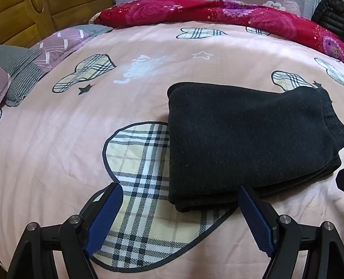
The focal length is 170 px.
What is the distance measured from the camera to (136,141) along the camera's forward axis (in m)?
0.229

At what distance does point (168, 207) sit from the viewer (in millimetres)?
164

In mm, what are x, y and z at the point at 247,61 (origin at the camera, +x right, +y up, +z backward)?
(202, 210, -389)

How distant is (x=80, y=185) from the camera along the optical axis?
18.5cm

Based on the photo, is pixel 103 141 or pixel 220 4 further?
pixel 220 4

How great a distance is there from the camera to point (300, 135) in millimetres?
145

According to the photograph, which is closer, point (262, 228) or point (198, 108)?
point (262, 228)

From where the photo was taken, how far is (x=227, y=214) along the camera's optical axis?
15.2cm

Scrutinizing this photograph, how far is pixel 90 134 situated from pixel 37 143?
0.370 ft

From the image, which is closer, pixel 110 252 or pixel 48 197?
pixel 110 252

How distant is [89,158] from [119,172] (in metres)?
0.054

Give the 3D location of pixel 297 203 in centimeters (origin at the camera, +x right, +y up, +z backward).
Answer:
(14.6, -7.6, -14.8)

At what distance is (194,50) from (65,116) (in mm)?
376

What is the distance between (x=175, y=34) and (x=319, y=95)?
55.5 cm

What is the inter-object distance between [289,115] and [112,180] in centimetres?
21.9

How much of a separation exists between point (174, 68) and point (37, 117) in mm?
333

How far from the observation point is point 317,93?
0.165 m

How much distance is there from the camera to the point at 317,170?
0.134 m

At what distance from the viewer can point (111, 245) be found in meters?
0.136

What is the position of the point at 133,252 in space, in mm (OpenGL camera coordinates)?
(-38, -107, -132)

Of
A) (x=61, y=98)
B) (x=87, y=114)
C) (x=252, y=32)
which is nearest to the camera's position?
(x=87, y=114)

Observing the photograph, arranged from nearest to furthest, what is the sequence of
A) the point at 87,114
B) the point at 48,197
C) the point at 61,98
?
the point at 48,197, the point at 87,114, the point at 61,98

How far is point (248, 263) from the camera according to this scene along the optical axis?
0.115 meters
